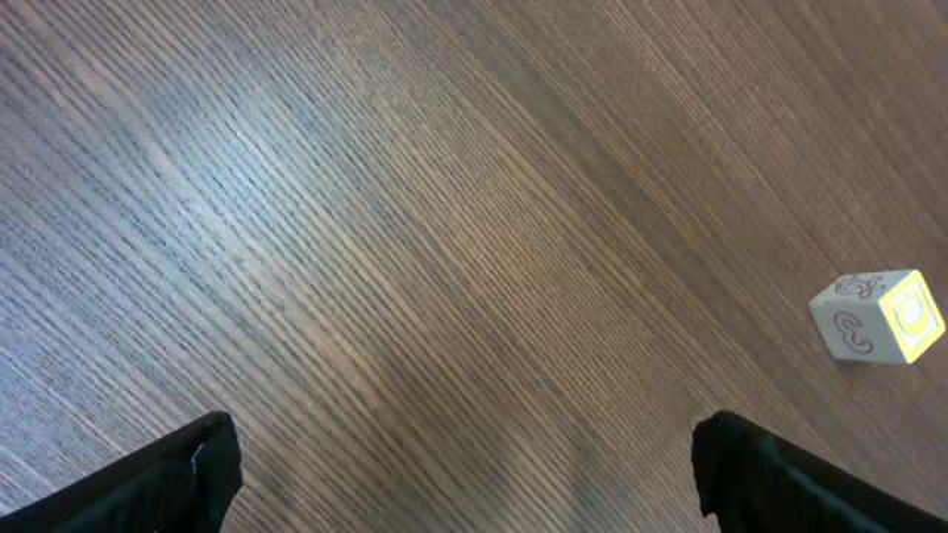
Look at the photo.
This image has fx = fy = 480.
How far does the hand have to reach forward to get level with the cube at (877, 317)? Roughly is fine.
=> 10 cm
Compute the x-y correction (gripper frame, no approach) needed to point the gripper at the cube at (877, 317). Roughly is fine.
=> 17 cm to the right and 3 cm down
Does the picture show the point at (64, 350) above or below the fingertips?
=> above
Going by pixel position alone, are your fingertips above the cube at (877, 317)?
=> no
